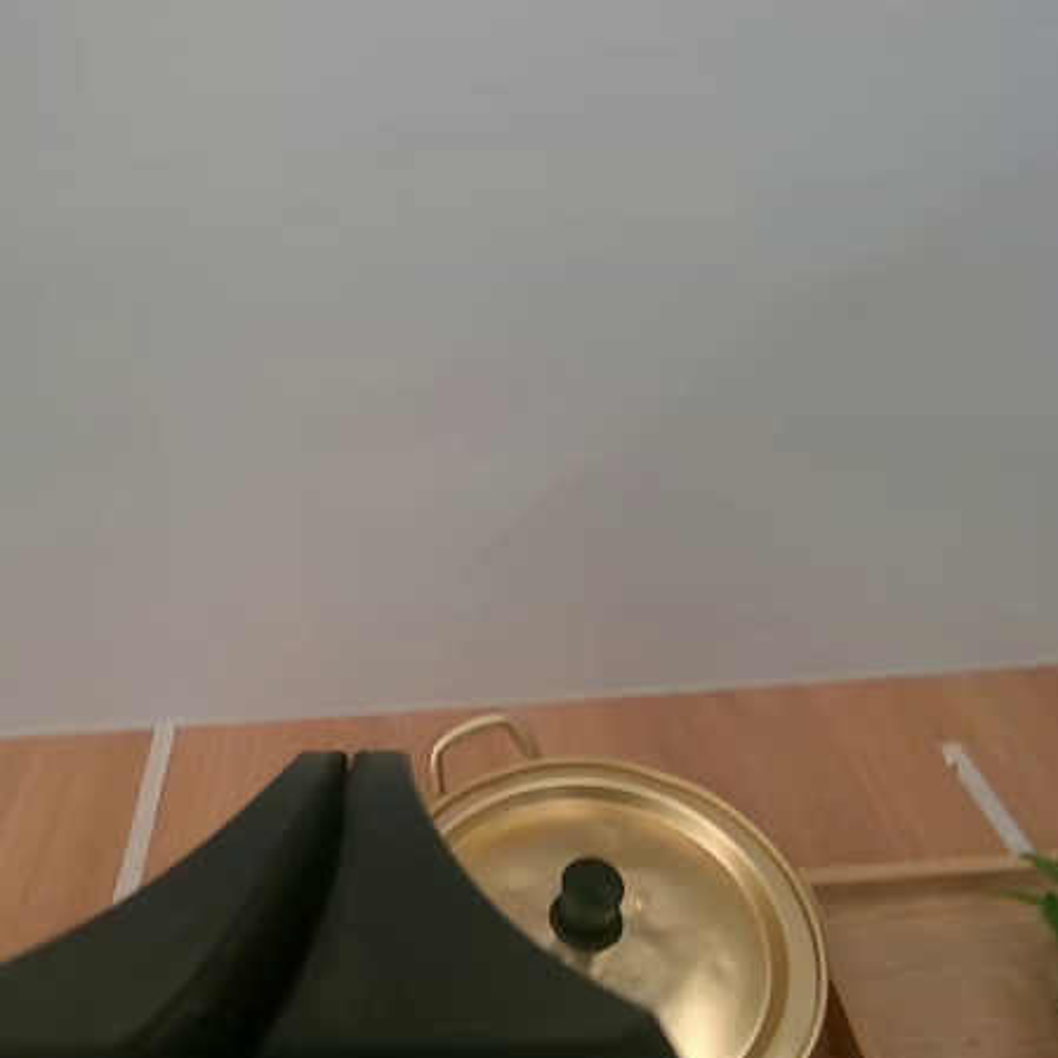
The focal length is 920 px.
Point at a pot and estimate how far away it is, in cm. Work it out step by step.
Pixel: (670, 931)
Opposite edges: (523, 763), (811, 1052)
Apparent size = sqrt((811 - 523)^2 + (1052 - 763)^2) = 408 px
Physical size: about 15.7 cm
Distance from the camera = focal length * physical size / apparent size = 920 * 15.7 / 408 = 35.4 cm
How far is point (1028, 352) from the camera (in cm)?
43.9
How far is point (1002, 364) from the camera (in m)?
0.441
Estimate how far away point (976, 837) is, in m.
0.457
